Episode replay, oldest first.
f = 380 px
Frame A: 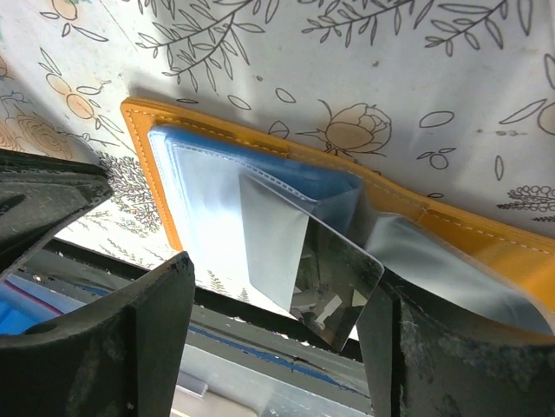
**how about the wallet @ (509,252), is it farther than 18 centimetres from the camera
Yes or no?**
no

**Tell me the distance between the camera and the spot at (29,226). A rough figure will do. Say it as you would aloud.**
sixteen centimetres

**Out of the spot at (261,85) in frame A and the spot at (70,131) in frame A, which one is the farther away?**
the spot at (70,131) in frame A

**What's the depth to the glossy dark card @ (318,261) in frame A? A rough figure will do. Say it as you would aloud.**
twelve centimetres

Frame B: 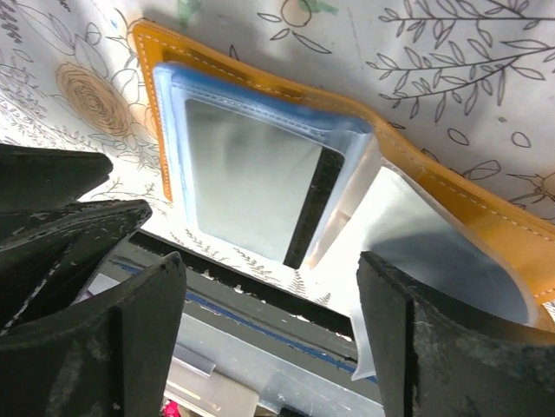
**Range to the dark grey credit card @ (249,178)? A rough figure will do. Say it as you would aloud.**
fourteen centimetres

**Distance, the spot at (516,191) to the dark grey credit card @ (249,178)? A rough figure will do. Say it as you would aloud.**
nine centimetres

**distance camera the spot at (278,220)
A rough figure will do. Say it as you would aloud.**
fifteen centimetres

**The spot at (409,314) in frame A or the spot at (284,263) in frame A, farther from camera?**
the spot at (284,263) in frame A

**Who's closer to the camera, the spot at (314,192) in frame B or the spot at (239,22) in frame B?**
the spot at (239,22) in frame B

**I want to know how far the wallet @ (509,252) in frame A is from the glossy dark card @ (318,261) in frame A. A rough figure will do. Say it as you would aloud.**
six centimetres

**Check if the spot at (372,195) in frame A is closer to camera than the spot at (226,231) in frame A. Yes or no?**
yes

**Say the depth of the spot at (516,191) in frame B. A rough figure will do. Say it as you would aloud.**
eleven centimetres

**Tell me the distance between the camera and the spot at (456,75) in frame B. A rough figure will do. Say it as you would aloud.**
ten centimetres

